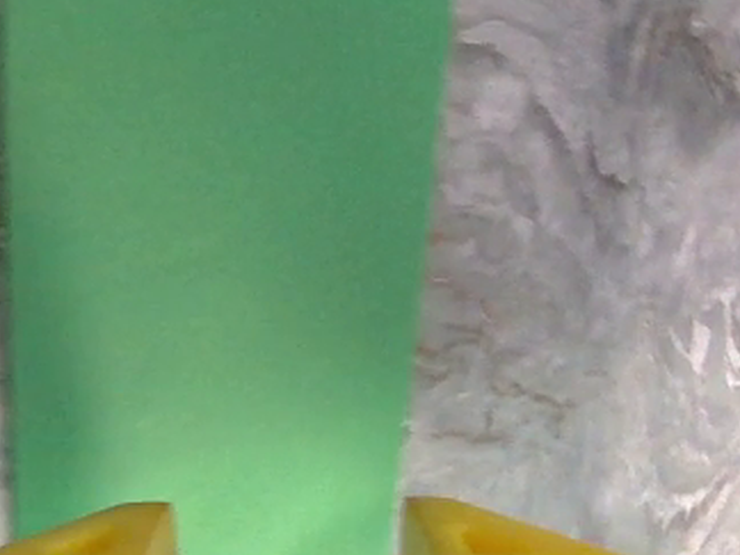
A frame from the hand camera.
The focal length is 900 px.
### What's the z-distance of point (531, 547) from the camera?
Somewhere near 81 mm.

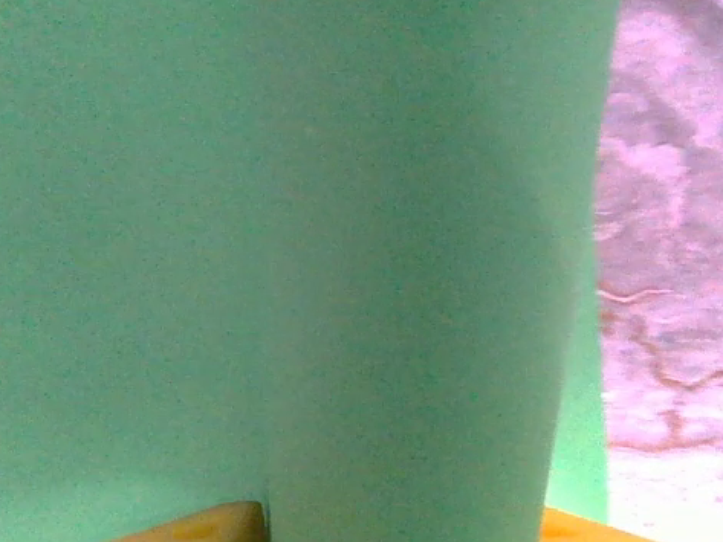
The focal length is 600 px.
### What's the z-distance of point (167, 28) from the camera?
Somewhere near 80 mm.

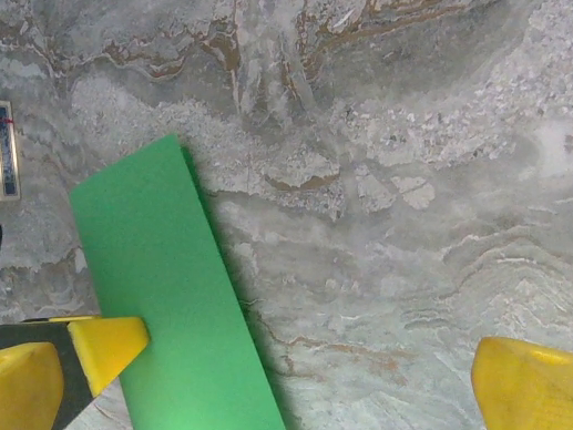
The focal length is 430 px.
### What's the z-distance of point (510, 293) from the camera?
Somewhere near 150 mm.

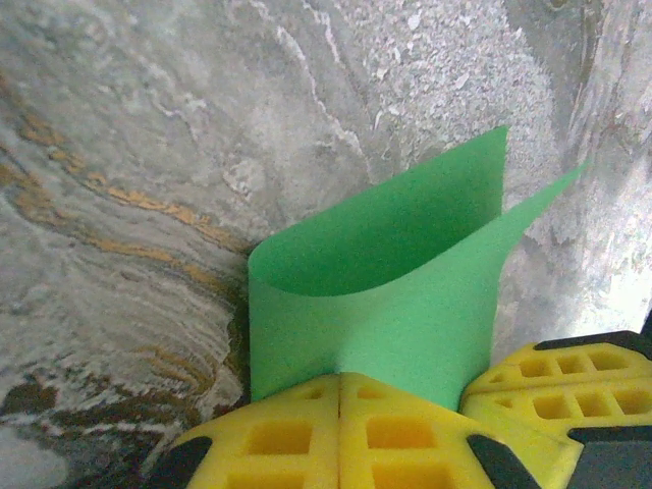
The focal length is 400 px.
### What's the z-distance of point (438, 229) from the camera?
Somewhere near 106 mm.

